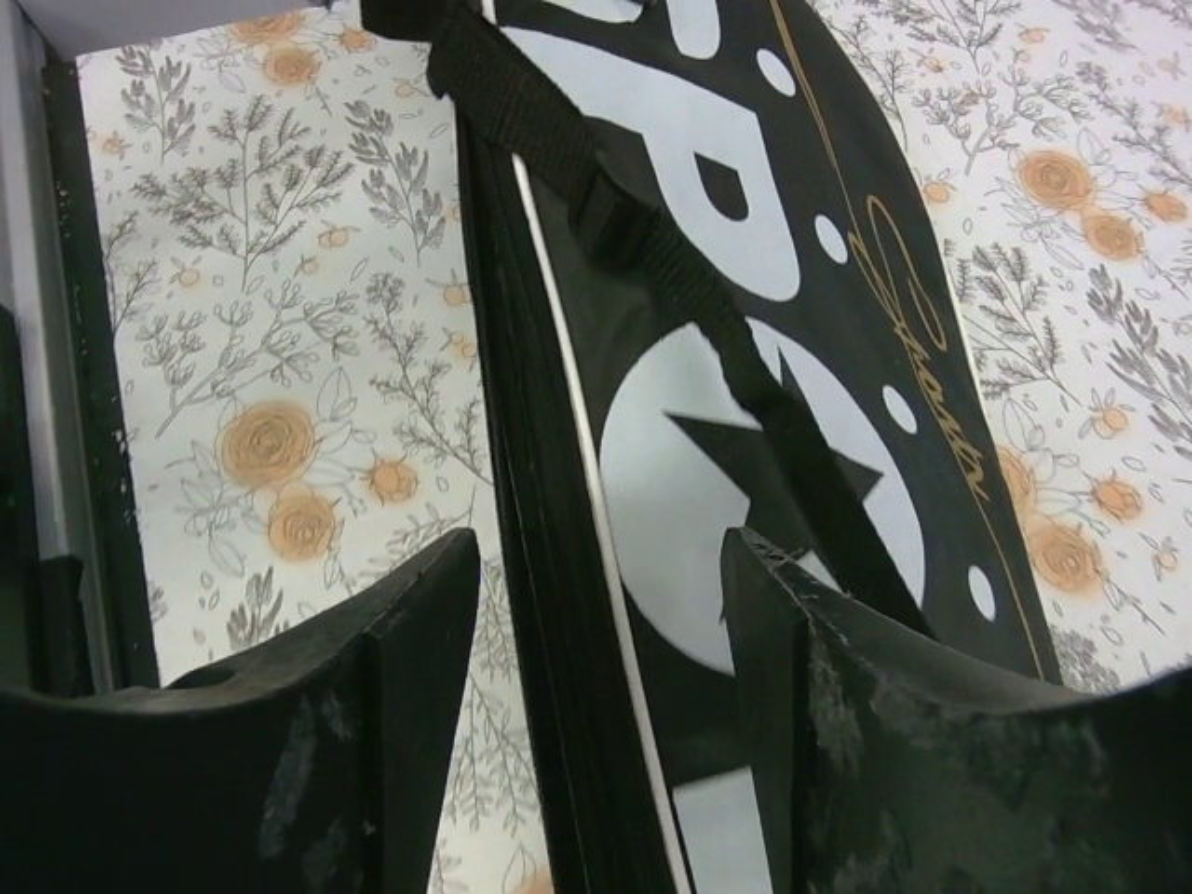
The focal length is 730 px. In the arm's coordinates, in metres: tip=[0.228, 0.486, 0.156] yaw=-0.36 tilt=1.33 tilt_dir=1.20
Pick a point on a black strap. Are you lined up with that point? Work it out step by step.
Black strap: at (514, 107)
Where the gripper would land if it went straight down: (594, 550)
Offset right in the image ~ -0.019 m
Offset up in the image ~ 0.098 m
Image right, in the arm's axes = (cos(yaw), sin(yaw)) = (cos(-0.36), sin(-0.36)) = (0.936, -0.352)
Image up, in the arm's axes = (-sin(yaw), cos(yaw)) = (0.352, 0.936)
Move = offset right * image right + offset up * image up = -0.019 * (0.936, -0.352) + 0.098 * (0.352, 0.936) = (0.017, 0.098) m
Goal = tip + move = (0.228, 0.486) + (0.017, 0.098) = (0.245, 0.584) m
Length of the move = sqrt(0.017**2 + 0.098**2) = 0.099 m
Lined up (within 0.02 m)? 0.099 >= 0.02, so no
